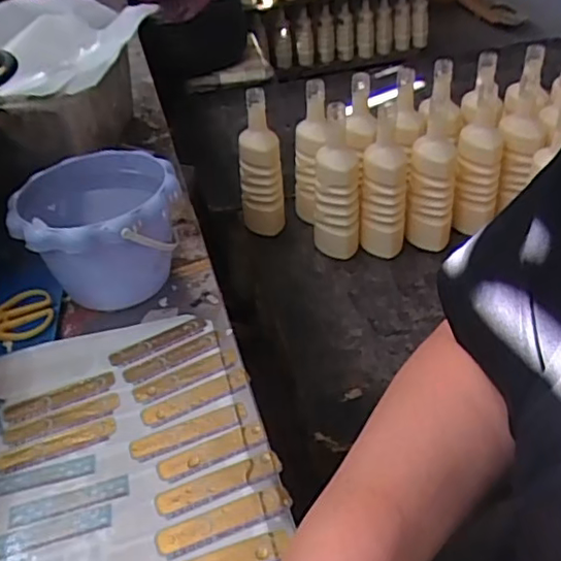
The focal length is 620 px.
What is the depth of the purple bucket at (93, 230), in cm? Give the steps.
Edge pixels: (7, 229), (174, 229)
Real size ≈ 15.9 cm
Size in pixels = 174 - 7 = 167 px
Depth = focal length · real size / size in pixels = 620 · 15.9 / 167 = 59.0 cm
